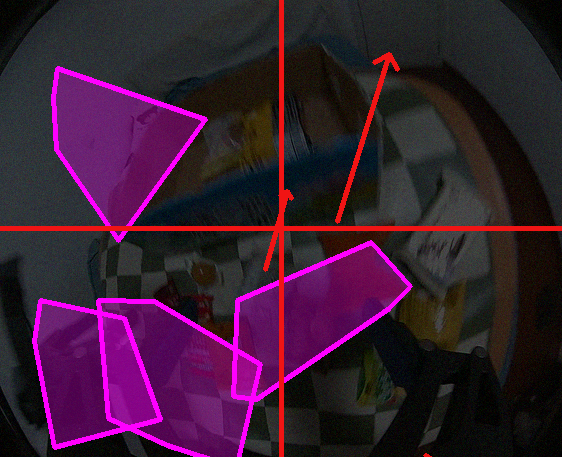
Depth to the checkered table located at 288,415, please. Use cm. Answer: 21.8
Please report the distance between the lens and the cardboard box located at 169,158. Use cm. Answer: 38.8
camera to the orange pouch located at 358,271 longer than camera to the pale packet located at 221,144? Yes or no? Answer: no
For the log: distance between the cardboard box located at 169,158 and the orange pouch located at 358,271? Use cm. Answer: 40.9
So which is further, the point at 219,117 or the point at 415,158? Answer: point at 219,117
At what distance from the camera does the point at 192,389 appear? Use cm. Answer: 27.8
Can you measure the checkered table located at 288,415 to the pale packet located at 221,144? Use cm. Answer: 42.7
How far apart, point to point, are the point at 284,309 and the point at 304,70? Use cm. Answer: 36.4
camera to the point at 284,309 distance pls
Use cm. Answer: 24.4
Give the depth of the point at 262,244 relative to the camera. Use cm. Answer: 27.6
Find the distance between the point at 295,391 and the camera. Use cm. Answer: 22.2
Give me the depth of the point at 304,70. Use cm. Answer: 27.9
